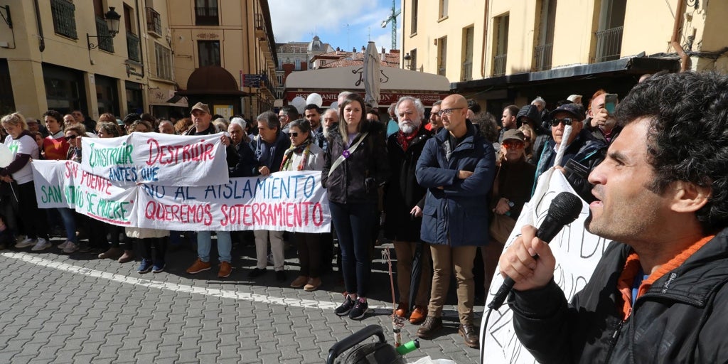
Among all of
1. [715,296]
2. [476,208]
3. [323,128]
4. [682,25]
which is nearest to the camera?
[715,296]

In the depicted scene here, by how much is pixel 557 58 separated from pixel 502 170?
9.77 meters

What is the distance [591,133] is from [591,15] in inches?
347

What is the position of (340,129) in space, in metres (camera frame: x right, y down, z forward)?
(-0.23, -0.53, 4.00)

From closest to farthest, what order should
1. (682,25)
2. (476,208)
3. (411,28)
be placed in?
(476,208) → (682,25) → (411,28)

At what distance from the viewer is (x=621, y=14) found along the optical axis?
10.1 m

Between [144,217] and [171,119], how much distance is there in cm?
752

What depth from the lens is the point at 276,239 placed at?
16.0 feet

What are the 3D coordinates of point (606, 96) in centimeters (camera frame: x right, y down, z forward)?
(224, -79, 367)

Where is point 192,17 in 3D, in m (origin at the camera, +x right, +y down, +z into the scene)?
(-10.83, -10.38, 25.02)

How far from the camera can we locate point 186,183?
199 inches

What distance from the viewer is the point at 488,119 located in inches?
209

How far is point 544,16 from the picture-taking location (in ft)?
41.7

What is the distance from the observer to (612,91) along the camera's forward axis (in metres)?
9.84

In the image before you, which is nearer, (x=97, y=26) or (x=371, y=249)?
(x=371, y=249)

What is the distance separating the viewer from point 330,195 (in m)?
3.97

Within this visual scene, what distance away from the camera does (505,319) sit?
1.82 m

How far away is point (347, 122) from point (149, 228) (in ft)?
10.1

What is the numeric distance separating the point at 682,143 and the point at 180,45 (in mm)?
28579

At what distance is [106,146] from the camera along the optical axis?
212 inches

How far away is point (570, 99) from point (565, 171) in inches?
168

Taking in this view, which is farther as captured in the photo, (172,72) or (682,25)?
(172,72)
